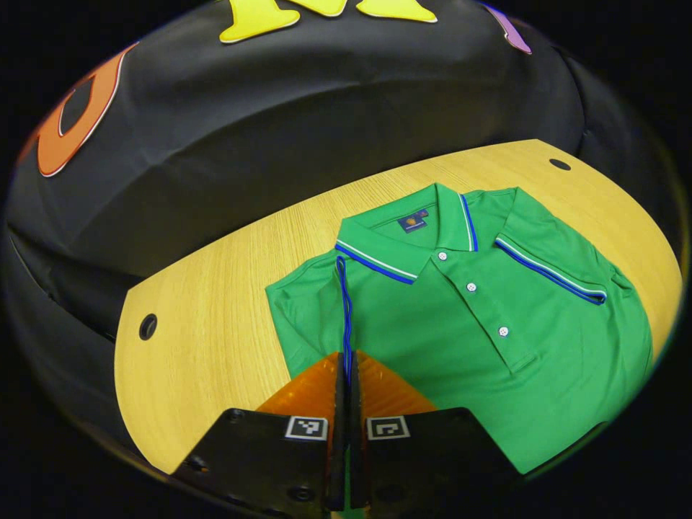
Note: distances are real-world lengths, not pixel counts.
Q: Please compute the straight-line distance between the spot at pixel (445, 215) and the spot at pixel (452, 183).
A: 3.9 inches
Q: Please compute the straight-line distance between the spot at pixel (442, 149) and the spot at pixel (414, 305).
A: 12.8 inches
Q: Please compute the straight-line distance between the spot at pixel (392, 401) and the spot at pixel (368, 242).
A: 7.3 inches
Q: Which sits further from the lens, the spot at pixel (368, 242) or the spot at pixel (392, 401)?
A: the spot at pixel (368, 242)
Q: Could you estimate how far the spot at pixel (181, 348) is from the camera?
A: 8.2 inches
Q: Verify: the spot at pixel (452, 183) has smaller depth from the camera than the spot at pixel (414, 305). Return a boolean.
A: false
